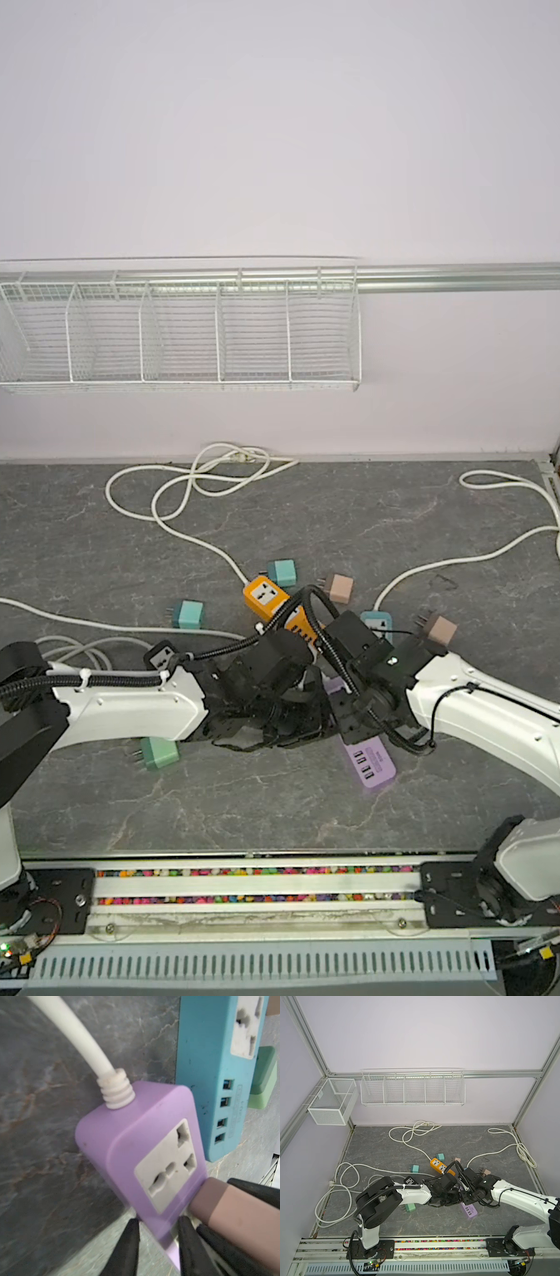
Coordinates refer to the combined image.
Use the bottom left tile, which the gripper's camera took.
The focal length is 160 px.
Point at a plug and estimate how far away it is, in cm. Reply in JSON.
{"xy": [242, 1224], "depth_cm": 7.6}
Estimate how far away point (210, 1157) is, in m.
0.10
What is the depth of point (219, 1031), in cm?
8.0
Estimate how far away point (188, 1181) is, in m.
0.09
